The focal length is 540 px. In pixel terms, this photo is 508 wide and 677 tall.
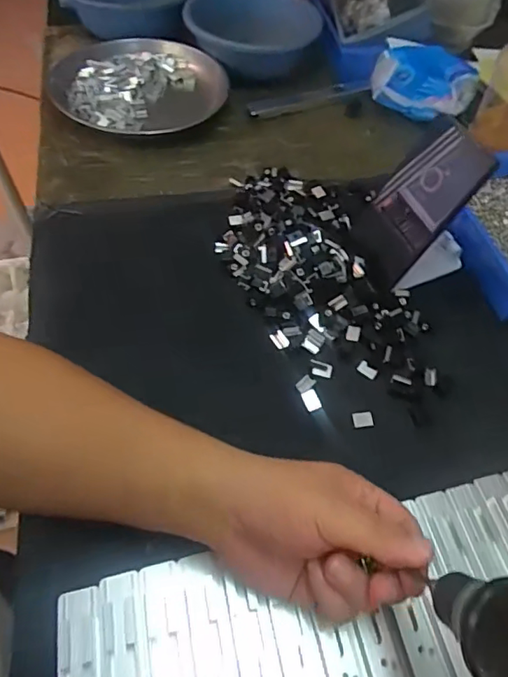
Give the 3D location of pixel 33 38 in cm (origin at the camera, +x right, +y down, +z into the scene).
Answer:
(-48.7, -66.7, 116.3)

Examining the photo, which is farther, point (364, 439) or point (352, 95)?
point (352, 95)

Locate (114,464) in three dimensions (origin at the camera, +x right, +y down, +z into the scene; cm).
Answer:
(-8.9, 8.0, 36.4)

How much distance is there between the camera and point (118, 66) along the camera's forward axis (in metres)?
0.735

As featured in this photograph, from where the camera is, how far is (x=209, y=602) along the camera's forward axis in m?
0.374

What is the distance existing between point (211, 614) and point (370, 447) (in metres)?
0.168

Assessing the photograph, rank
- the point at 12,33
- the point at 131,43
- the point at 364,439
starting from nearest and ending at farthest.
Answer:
the point at 364,439, the point at 131,43, the point at 12,33

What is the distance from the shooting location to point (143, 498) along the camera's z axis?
364 millimetres

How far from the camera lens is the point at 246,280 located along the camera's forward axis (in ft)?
1.730

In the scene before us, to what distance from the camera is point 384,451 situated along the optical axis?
0.443 meters

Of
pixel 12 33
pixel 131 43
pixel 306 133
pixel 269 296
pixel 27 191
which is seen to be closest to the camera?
pixel 269 296

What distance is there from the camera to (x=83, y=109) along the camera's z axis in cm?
68.3

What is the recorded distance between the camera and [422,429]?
45.2cm

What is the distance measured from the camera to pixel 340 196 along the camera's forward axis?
0.614m

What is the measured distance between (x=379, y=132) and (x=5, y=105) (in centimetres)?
92.5

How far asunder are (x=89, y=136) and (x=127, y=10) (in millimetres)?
239

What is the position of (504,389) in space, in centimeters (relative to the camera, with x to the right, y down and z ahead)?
(22.6, 4.6, 47.5)

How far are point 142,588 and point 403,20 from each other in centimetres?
74.8

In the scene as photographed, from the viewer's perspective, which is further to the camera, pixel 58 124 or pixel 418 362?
pixel 58 124

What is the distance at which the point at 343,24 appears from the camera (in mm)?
727

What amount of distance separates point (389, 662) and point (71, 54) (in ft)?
2.699

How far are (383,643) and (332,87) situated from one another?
680 millimetres

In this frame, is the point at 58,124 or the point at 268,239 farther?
the point at 58,124
